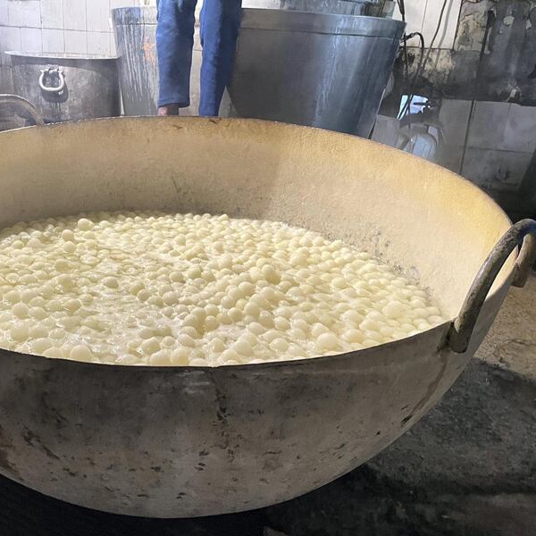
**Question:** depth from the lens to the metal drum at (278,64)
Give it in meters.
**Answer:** Somewhere near 2.646 m.

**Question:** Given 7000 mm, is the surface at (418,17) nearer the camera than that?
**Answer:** yes

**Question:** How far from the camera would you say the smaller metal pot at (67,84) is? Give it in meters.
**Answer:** I'd say 3.142 m.

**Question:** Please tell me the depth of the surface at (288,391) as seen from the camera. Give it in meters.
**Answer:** The camera is 1.214 m from the surface at (288,391).

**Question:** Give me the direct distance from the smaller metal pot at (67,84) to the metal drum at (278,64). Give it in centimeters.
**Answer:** The distance is about 89.6 cm.

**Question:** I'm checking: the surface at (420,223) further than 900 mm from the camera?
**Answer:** yes

